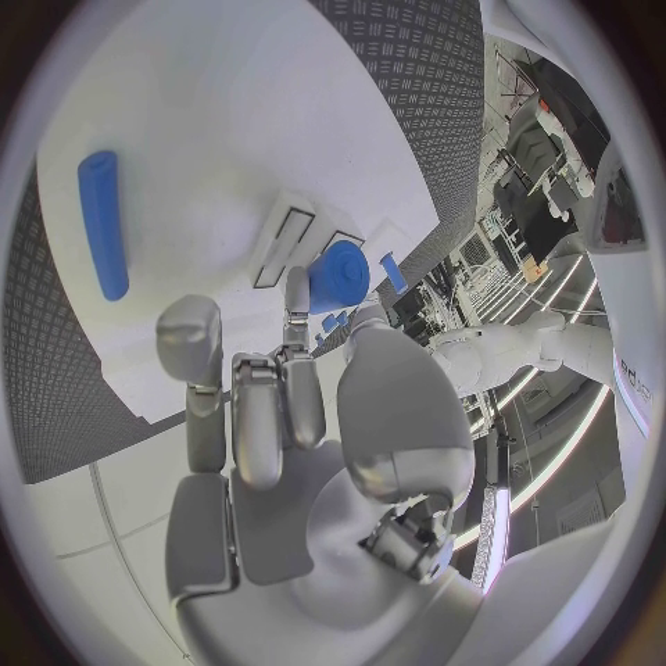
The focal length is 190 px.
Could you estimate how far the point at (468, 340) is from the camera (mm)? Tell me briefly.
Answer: 288 millimetres.
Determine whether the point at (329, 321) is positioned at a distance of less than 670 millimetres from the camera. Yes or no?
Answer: Yes
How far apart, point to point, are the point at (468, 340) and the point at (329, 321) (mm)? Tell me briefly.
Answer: About 260 millimetres.
